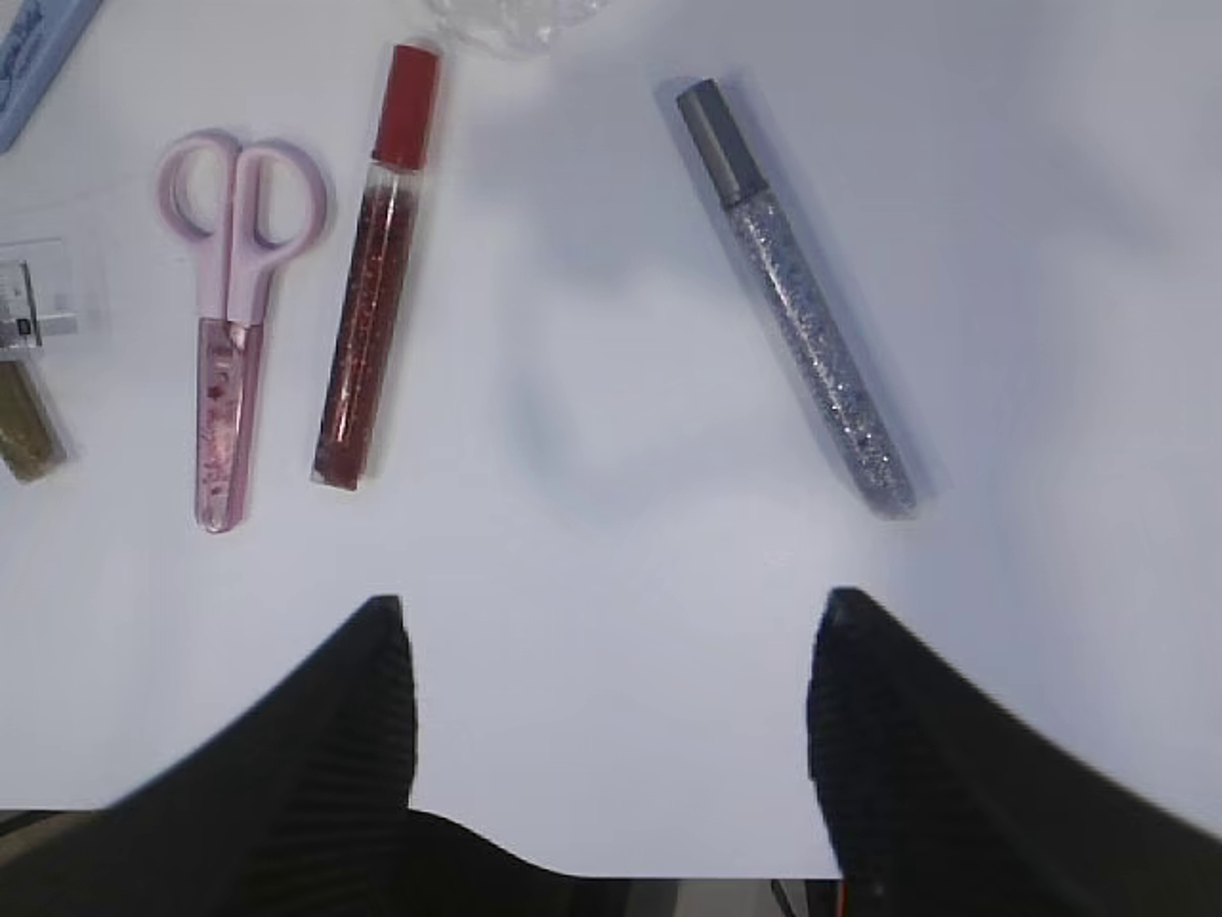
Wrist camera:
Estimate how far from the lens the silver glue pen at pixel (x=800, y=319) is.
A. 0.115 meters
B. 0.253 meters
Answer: B
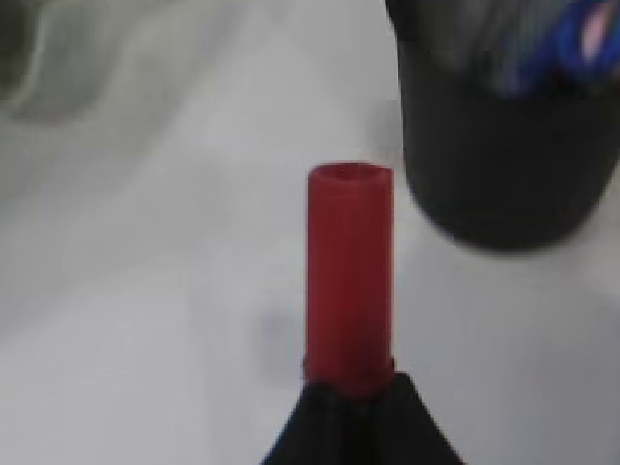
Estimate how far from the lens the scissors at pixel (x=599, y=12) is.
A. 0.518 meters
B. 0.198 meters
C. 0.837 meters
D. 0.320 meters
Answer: B
